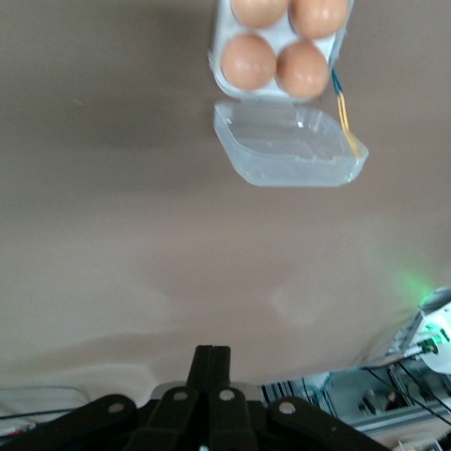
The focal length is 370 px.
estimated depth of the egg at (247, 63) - 28.0 cm
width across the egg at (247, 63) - 4.4 cm
